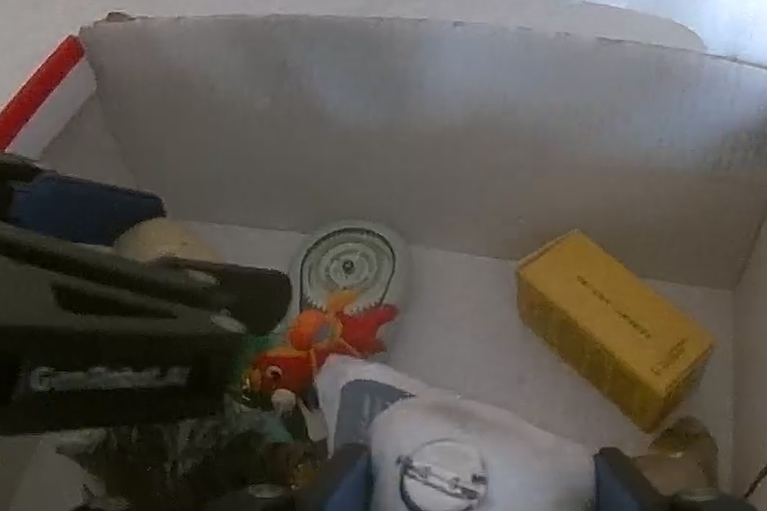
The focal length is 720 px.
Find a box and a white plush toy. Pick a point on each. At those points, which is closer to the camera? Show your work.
Box: pixel (610, 327), depth ≈ 24.1 cm
White plush toy: pixel (477, 492), depth ≈ 12.7 cm
Compare the depths: 12.7 < 24.1
Closer: white plush toy
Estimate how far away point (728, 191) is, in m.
0.247
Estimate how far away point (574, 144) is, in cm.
24.8
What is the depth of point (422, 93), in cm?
24.3
